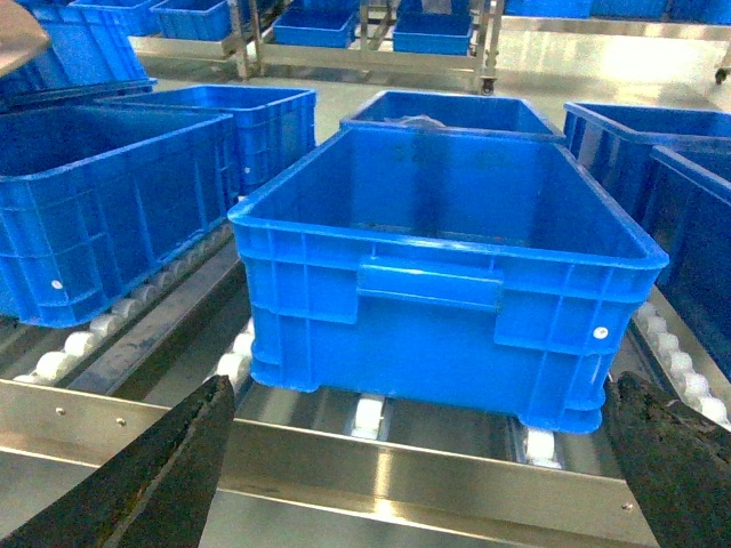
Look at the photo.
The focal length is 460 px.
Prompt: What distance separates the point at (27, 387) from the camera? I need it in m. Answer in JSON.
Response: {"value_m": 0.380}

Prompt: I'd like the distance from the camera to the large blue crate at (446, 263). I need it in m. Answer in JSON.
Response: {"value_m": 0.329}

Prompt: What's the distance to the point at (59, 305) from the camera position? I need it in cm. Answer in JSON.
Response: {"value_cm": 46.9}

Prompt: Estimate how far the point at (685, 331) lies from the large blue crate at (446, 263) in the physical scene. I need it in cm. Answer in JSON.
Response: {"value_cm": 43.8}

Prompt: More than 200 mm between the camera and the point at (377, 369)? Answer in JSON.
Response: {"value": true}

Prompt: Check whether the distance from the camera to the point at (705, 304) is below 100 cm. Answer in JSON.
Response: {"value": true}

